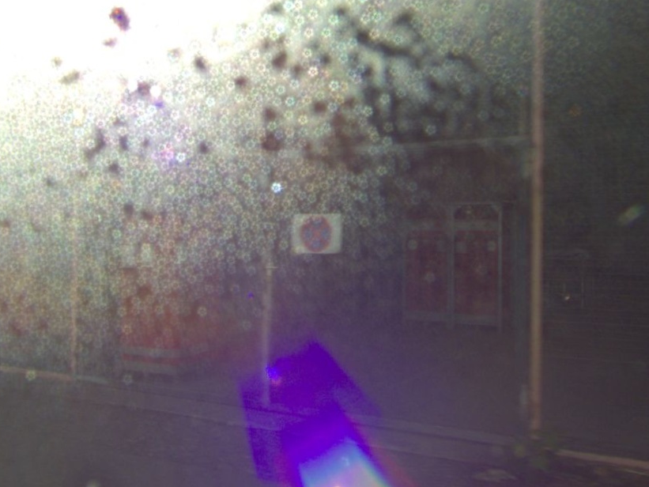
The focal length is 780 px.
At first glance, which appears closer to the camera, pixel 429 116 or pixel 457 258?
pixel 457 258

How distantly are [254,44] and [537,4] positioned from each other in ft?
32.2

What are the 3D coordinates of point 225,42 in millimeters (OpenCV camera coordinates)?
(-1859, -3622, 14313)

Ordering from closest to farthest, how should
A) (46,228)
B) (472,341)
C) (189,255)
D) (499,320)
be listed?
(189,255), (46,228), (472,341), (499,320)

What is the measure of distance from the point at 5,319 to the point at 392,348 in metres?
4.78

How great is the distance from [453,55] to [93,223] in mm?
9382

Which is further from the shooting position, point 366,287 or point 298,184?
point 366,287

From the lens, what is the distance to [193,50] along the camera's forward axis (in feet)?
48.7

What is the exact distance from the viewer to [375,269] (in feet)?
45.3

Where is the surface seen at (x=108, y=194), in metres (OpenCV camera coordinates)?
(-2.17, -0.47, 7.55)

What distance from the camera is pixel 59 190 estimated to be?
7.76 metres

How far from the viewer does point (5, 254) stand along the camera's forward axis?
306 inches

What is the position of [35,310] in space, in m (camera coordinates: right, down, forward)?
(-2.99, 0.68, 7.74)

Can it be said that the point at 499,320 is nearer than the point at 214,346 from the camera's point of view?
No

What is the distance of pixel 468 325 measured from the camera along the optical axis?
42.3ft

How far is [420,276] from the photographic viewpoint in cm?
1252

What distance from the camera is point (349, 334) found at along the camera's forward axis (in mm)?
11404

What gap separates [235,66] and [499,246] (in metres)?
6.83

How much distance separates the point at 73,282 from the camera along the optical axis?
7349 millimetres

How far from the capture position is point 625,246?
1846 cm

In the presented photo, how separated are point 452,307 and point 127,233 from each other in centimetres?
632

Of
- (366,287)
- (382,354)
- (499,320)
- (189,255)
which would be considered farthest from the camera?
(366,287)

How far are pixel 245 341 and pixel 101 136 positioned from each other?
301cm
